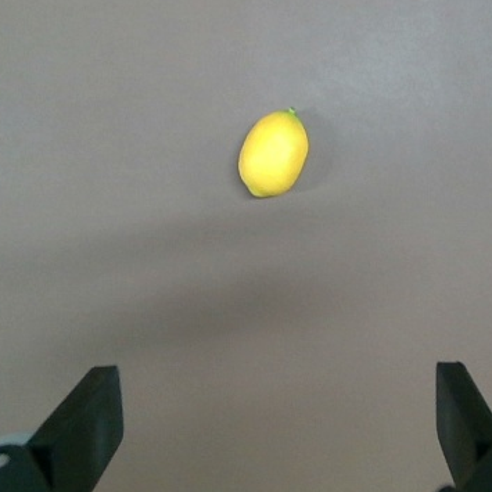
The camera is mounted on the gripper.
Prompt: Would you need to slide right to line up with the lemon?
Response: no

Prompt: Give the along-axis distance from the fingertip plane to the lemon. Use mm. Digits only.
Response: 348

